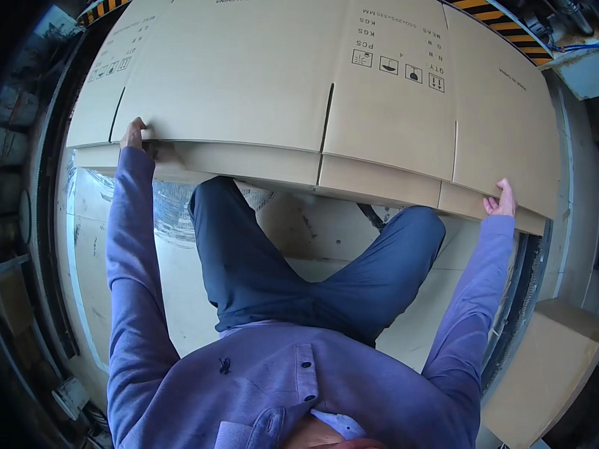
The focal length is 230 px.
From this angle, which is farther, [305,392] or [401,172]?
[401,172]

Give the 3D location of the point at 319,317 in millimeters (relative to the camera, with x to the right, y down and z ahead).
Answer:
(38, 188, 438)

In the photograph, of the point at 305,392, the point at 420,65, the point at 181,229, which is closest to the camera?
the point at 305,392

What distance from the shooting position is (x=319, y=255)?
2.449 feet

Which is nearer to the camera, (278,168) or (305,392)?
(305,392)

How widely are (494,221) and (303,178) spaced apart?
440mm

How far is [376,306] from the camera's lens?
1.461 ft

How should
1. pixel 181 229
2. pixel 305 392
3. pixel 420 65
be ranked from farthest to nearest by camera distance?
1. pixel 181 229
2. pixel 420 65
3. pixel 305 392

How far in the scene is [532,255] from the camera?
0.63 meters

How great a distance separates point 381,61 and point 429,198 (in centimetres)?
34.0

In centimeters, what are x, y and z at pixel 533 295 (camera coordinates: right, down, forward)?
(110.2, 34.2, 61.7)

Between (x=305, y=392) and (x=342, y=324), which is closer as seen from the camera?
(x=305, y=392)

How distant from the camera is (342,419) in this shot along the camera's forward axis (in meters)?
0.13

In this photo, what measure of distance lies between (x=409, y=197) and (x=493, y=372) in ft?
3.79

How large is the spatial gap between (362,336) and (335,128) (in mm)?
439

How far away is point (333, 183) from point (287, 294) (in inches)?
10.07

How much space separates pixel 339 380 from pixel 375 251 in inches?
13.47

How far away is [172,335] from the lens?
2.532 feet

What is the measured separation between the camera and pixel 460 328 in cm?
26.6

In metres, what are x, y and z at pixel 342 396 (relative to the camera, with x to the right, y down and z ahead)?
(0.038, 0.174, 0.181)

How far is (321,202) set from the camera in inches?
28.65

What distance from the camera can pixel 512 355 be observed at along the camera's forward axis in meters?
0.65

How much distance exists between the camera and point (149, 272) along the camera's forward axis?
0.864 feet
